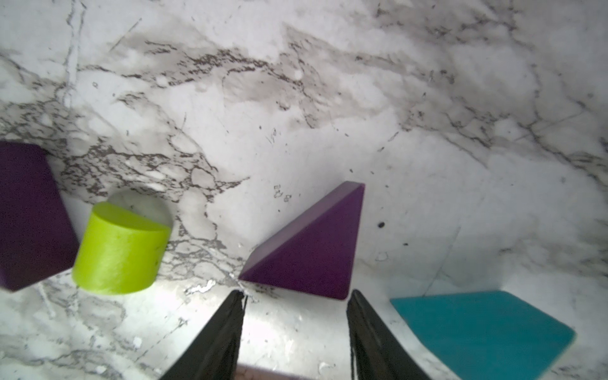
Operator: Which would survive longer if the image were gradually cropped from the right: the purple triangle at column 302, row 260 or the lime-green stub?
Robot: The lime-green stub.
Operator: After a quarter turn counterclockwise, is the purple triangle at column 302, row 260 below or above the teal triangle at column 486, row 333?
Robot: Below.
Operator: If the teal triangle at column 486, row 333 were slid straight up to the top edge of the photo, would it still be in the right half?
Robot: Yes.
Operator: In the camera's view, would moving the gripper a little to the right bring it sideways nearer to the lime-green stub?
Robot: No.
